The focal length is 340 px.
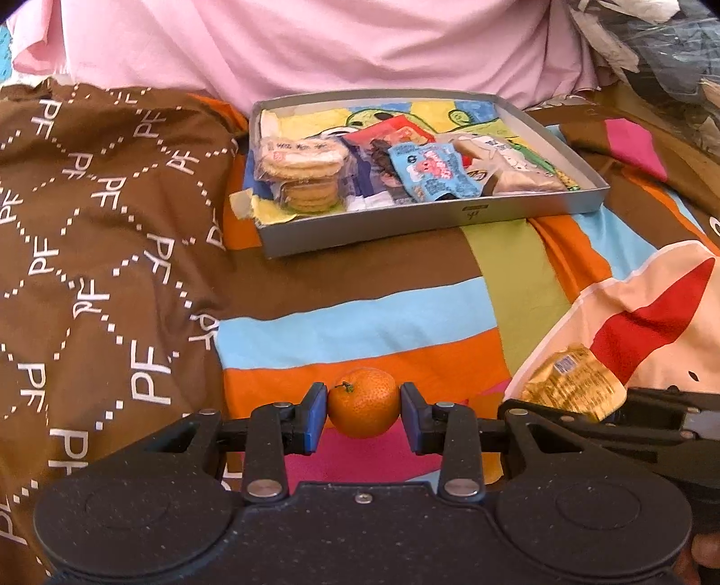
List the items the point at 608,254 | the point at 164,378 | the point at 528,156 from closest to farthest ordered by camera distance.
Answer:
the point at 164,378, the point at 608,254, the point at 528,156

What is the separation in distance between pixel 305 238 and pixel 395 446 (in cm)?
15.3

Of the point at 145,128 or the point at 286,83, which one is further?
the point at 286,83

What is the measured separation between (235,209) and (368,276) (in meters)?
0.106

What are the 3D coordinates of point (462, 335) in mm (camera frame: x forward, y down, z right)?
(227, 17, 68)

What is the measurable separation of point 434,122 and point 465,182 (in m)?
0.186

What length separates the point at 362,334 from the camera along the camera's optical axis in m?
0.218

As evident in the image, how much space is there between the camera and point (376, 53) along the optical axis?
1.155ft

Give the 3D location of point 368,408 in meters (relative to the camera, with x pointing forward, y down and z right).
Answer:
(0.137, 0.041, 0.002)

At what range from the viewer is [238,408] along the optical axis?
181mm

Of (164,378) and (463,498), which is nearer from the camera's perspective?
(463,498)

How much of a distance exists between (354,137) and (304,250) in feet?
0.517

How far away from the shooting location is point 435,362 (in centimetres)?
21.6

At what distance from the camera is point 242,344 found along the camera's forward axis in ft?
0.675

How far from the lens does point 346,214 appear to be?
0.732 feet

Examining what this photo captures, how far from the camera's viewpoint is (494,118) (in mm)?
405

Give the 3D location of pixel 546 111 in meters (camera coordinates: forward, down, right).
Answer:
(0.376, -0.291, 0.267)

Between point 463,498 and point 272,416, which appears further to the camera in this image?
point 272,416

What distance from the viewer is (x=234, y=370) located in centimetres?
19.2

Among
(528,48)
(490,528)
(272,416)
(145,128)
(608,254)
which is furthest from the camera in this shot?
(528,48)

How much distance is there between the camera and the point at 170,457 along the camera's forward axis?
0.209 feet

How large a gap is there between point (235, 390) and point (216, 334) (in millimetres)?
42

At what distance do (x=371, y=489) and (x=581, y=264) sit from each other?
289 millimetres
